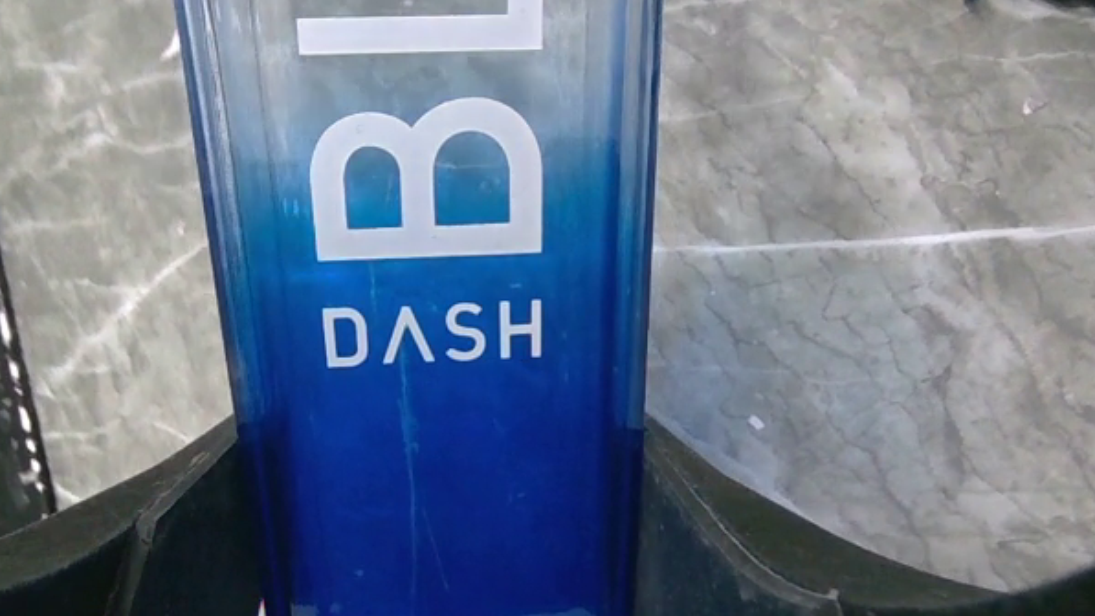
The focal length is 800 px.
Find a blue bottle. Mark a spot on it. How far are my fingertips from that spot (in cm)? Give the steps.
Where the fingertips would meet: pixel (451, 426), depth ≈ 14.9 cm
Blue bottle: pixel (420, 22), depth ≈ 9.5 cm
Ahead = object depth − fingertip depth = 9.5 − 14.9 = -5.4 cm
Right of the fingertips ≈ -0.2 cm
Down from the fingertips ≈ -5.5 cm
Straight-line distance = √(ahead² + right² + down²) = √((-5.4)² + (-0.2)² + (-5.5)²) = 7.7 cm
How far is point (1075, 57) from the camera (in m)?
0.201
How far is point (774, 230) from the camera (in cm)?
22.3
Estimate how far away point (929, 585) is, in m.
0.067
